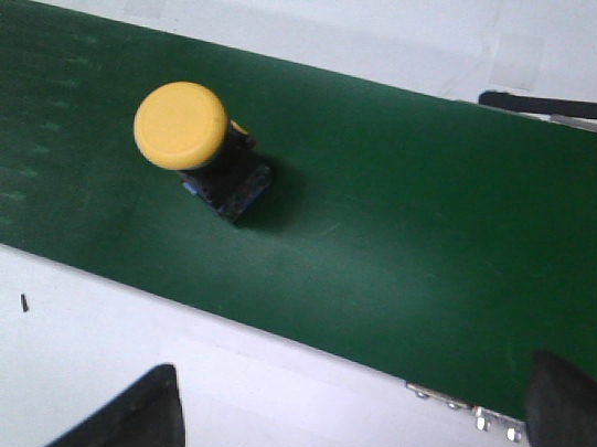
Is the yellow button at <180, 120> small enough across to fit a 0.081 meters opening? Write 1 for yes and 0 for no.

1

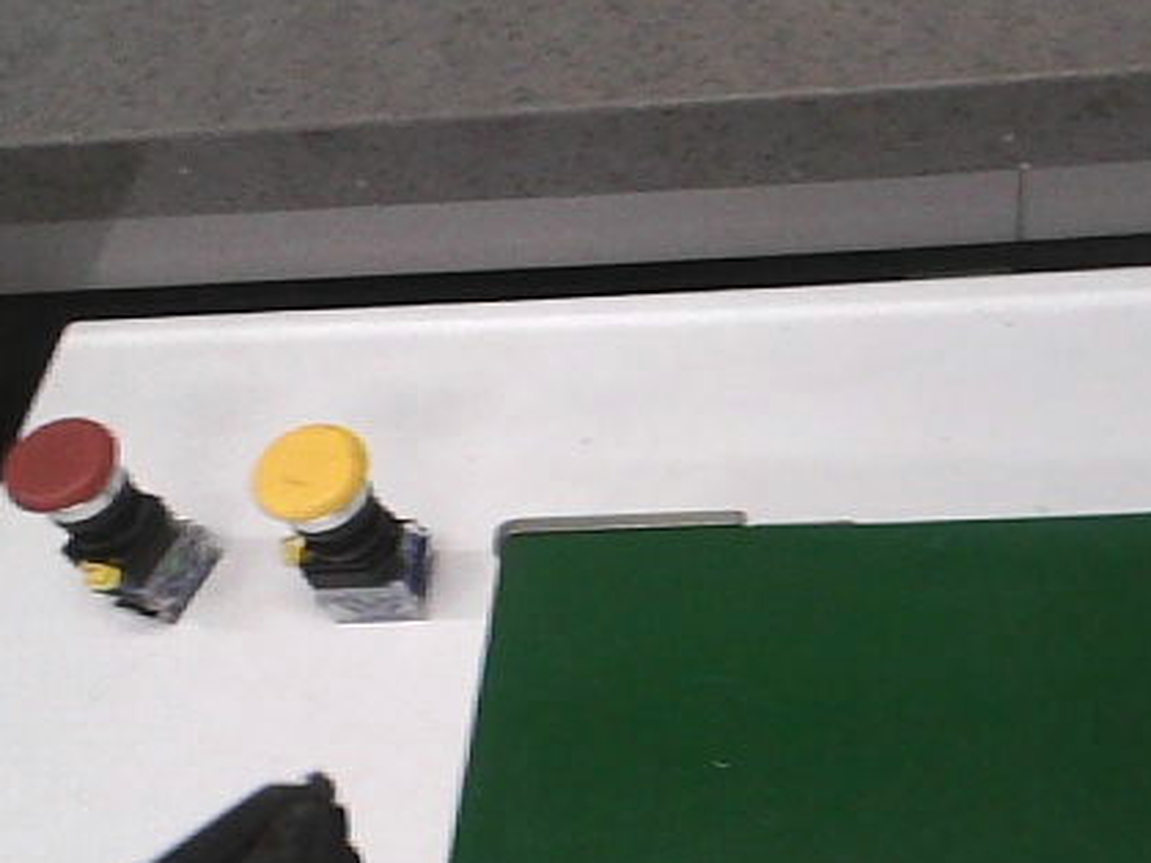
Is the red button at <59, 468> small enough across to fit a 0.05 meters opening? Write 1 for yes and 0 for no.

1

